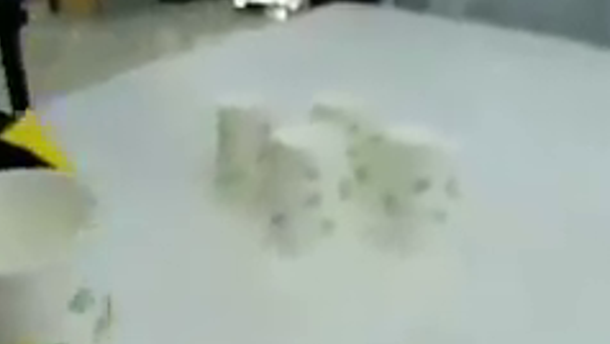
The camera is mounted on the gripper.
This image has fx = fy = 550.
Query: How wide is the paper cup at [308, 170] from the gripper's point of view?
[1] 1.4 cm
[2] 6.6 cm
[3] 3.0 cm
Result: [2]
